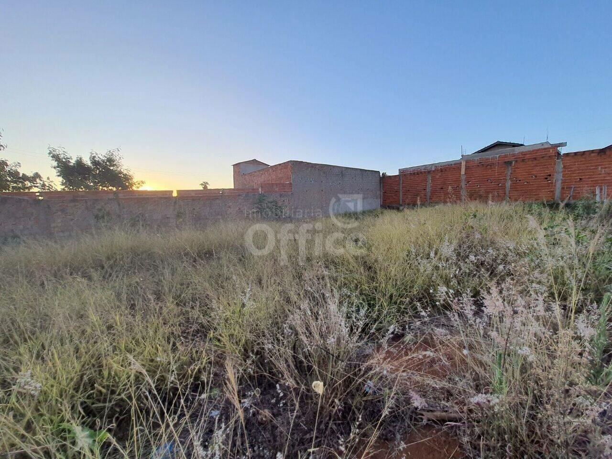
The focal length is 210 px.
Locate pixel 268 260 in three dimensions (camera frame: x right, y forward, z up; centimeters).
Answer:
(-45, 257, -37)

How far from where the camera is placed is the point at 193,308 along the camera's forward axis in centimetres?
175

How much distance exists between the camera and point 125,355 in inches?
44.6

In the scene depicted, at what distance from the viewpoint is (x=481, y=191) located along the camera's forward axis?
9344 mm

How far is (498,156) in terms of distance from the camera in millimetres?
9125

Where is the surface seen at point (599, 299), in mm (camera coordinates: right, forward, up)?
(2004, 1447, -479)

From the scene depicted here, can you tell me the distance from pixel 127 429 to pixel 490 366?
5.34 ft

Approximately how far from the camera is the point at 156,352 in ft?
3.88

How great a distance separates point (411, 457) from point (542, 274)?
1.64 meters

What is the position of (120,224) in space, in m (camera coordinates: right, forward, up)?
(-5.21, 5.95, 0.13)

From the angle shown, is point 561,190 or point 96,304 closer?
point 96,304

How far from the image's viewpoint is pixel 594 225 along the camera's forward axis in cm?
231

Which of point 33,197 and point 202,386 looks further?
point 33,197

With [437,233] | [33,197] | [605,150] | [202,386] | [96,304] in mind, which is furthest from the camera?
[605,150]

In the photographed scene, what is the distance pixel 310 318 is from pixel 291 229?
142 inches

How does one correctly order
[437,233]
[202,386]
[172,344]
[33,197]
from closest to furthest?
[202,386], [172,344], [437,233], [33,197]

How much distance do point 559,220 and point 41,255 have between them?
702 cm

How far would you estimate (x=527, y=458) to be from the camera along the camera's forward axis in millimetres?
661

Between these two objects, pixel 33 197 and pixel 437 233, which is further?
pixel 33 197

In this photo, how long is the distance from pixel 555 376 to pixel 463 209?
4522mm

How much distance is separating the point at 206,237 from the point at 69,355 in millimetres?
2948

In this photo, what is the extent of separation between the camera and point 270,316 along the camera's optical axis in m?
1.47

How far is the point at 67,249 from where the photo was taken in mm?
3258
